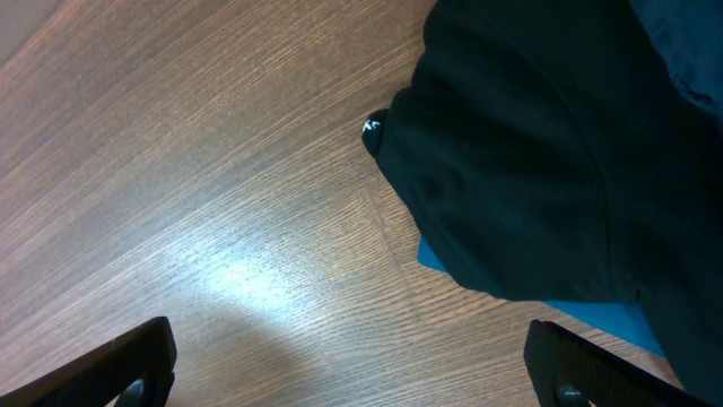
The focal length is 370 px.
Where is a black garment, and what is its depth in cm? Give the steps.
Pixel: (543, 147)
Edges: (529, 299), (649, 43)
Size in the image = √((649 - 529)² + (299 - 43)²) = 283 px
Physical size ≈ 14.0 cm
Distance from the camera = focal length × physical size / size in the image = 370 × 14.0 / 283 = 18.3 cm
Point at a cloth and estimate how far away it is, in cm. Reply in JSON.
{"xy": [613, 317], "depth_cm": 19.4}
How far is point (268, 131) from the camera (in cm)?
26.6
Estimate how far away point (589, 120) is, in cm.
18.4
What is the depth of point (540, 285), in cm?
19.2
